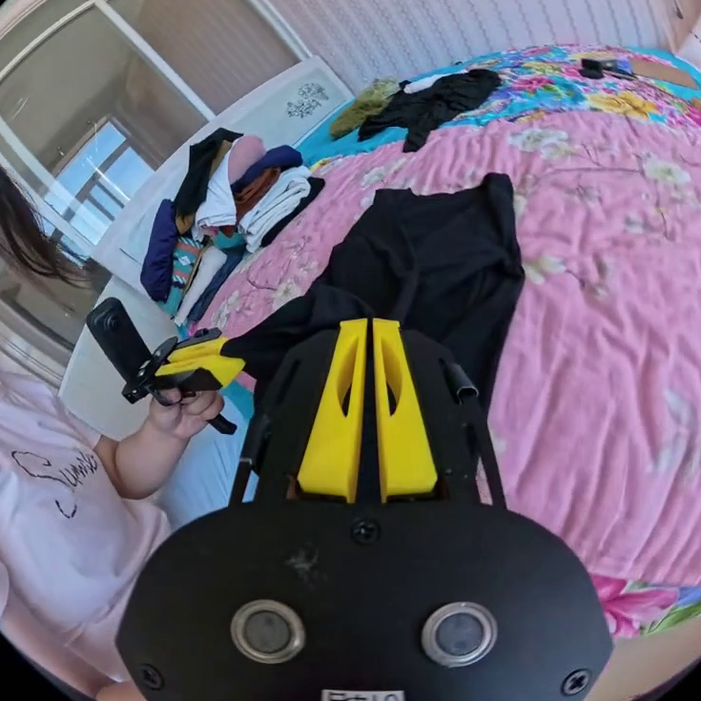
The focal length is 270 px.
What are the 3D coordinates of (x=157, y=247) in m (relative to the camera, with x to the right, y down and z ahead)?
(-0.655, -0.325, 0.723)

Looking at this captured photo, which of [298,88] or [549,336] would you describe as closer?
[549,336]

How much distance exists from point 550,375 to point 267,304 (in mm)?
585

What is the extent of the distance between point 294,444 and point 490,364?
0.863 feet

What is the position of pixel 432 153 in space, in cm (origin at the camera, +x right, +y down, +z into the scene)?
(20.0, -48.8, 52.7)

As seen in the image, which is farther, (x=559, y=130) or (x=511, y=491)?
(x=559, y=130)

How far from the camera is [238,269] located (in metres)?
0.859

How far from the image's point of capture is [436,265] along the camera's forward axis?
0.347m

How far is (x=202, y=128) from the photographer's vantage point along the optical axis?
1.012 metres

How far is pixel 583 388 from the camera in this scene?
0.203m

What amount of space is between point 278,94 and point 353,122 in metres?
0.727

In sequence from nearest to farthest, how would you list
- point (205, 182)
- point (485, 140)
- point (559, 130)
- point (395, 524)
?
point (395, 524), point (559, 130), point (485, 140), point (205, 182)

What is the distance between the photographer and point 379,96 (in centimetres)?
93.0

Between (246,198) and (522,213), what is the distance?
76.5 cm

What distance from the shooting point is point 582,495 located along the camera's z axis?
169mm

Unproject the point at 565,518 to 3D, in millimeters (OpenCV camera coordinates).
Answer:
(194, 165, 171)

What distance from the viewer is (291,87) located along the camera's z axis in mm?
1195

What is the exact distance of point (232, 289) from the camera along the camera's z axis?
0.785m

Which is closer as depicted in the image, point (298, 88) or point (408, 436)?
point (408, 436)

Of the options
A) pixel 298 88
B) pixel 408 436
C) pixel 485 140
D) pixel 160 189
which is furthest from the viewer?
pixel 298 88

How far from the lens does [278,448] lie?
0.230 ft

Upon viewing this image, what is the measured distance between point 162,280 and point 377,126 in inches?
39.09

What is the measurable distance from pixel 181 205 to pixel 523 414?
95.4 centimetres
